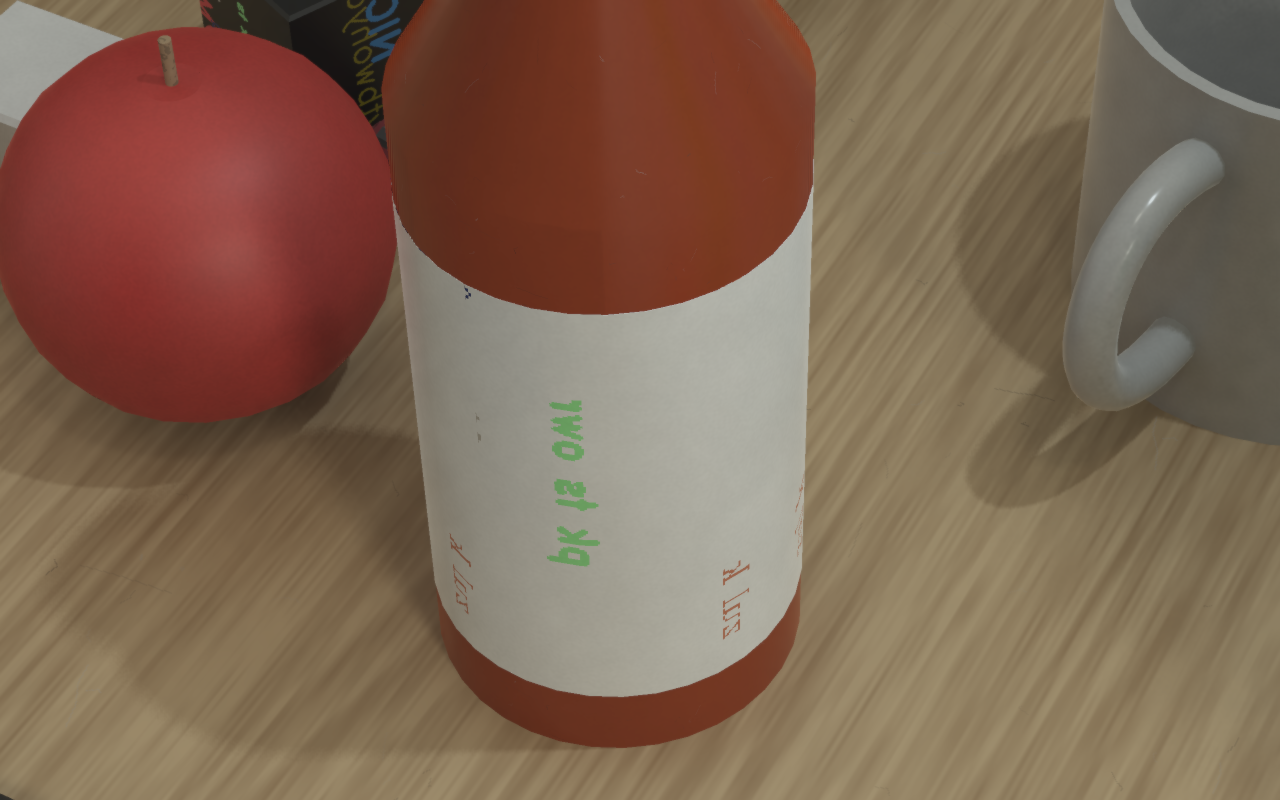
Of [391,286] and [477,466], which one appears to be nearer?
[477,466]

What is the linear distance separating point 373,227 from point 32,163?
65 millimetres

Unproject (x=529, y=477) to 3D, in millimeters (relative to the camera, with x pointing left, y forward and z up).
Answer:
(18, 468, -13)

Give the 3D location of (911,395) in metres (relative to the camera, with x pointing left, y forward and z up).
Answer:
(-0.055, 0.577, 0.001)

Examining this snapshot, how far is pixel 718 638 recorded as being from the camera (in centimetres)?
50.2

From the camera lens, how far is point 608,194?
0.424 m

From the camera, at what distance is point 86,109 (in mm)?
535

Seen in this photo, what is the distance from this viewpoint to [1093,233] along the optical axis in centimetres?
57.0

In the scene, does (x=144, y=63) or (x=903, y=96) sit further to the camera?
(x=903, y=96)

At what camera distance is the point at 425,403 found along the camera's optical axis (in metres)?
0.480

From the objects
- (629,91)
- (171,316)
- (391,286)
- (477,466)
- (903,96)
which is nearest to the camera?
(629,91)

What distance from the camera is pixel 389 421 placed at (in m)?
0.575

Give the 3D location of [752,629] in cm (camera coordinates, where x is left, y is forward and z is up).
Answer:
(-2.0, 50.8, -4.1)

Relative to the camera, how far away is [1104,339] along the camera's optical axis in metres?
0.518

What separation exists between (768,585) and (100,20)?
0.826 ft

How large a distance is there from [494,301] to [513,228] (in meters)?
0.017

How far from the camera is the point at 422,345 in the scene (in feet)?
1.536

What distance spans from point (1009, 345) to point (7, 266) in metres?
0.201

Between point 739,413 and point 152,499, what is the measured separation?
0.488 feet

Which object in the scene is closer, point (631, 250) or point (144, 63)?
point (631, 250)

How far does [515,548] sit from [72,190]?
115 millimetres

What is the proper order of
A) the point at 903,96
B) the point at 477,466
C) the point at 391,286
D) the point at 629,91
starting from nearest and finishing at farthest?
the point at 629,91 → the point at 477,466 → the point at 391,286 → the point at 903,96

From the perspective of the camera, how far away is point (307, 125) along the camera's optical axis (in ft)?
1.765
